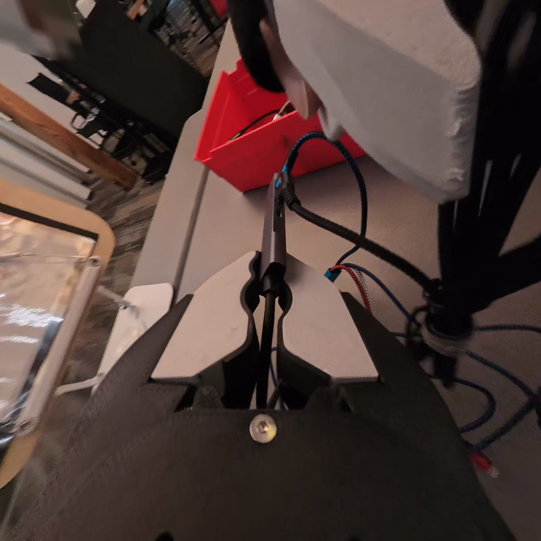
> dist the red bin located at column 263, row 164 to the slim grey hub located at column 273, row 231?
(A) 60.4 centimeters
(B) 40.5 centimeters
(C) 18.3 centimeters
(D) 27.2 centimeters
(D) 27.2 centimeters
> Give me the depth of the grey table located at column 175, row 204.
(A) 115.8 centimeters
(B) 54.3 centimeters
(B) 54.3 centimeters
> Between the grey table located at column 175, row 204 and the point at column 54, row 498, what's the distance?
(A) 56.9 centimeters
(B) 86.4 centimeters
(A) 56.9 centimeters
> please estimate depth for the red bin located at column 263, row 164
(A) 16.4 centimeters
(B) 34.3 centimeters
(B) 34.3 centimeters
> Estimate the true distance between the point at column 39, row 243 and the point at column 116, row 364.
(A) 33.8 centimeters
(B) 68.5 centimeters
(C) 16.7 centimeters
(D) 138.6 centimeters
(A) 33.8 centimeters
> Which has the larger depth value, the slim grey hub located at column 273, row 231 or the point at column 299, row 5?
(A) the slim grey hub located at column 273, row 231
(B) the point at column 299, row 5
(A) the slim grey hub located at column 273, row 231
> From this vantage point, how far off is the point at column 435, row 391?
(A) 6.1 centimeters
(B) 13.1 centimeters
(A) 6.1 centimeters
